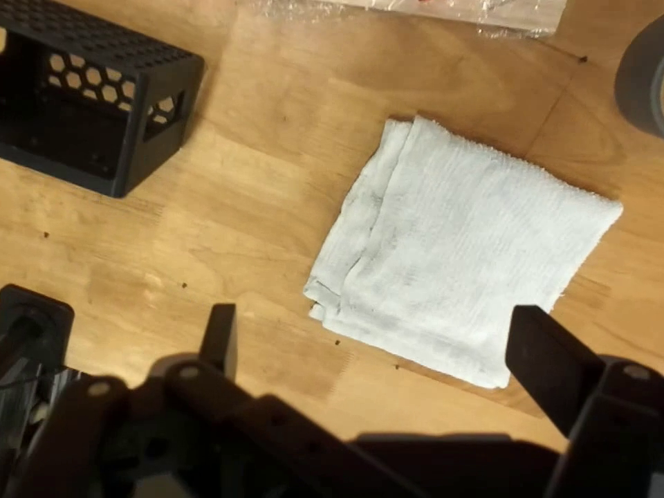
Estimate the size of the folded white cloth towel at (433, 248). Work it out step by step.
Real span ~ 20.4 cm
Edges: (341, 207), (554, 302)
Span in the image = sqrt((554 - 341)**2 + (302 - 207)**2) = 233 px
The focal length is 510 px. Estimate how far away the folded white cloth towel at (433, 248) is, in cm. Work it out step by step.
Distance = focal length * real span / span in the image = 510 * 20.4 / 233 = 44.7 cm
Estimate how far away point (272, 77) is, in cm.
40.1
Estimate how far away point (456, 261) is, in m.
0.45
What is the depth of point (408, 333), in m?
0.48
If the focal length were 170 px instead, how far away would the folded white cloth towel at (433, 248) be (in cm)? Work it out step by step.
Distance = focal length * real span / span in the image = 170 * 20.4 / 233 = 14.9 cm
